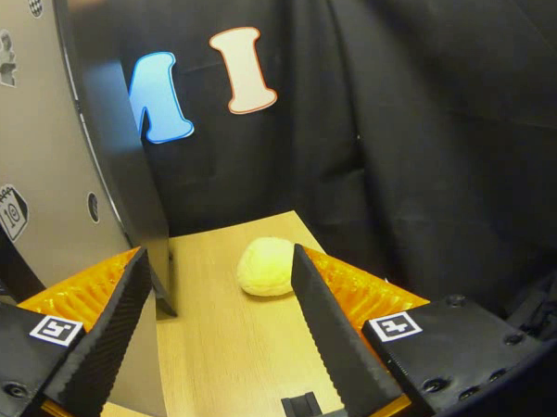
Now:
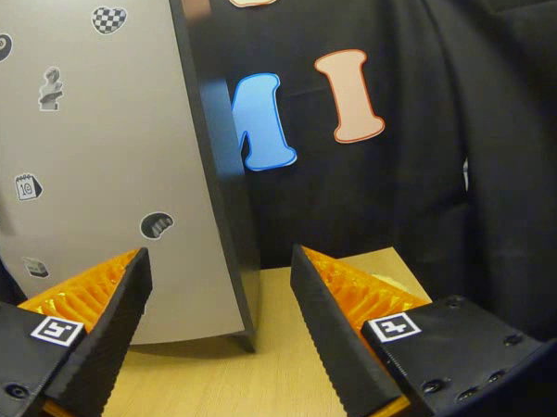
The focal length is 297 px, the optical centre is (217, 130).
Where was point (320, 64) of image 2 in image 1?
[214, 41]
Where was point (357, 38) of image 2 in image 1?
[252, 16]
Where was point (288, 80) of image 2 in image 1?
[183, 57]
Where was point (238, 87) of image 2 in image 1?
[136, 66]
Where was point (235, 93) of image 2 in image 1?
[133, 71]
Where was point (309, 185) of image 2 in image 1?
[207, 155]
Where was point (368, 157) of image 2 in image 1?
[262, 127]
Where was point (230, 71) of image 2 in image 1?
[125, 52]
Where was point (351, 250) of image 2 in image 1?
[253, 214]
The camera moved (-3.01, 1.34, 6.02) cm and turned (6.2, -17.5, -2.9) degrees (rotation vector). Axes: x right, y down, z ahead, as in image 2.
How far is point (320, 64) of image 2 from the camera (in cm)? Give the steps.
In image 1: (214, 41)
Lens distortion: too large to triangulate
Depth by eye ≈ 86.8 cm
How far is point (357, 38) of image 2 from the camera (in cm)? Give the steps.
In image 1: (252, 16)
Lens distortion: too large to triangulate
Depth by eye ≈ 85.4 cm
